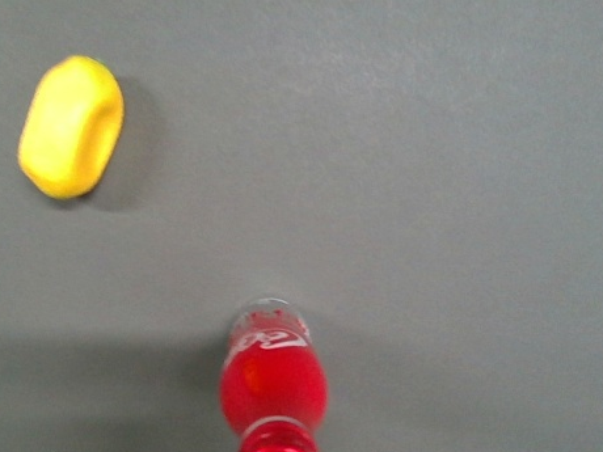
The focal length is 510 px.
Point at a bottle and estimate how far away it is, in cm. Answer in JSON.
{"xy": [273, 388], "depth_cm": 20.3}
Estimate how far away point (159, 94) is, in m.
0.316
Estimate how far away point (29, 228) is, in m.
0.330
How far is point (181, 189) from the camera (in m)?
0.327
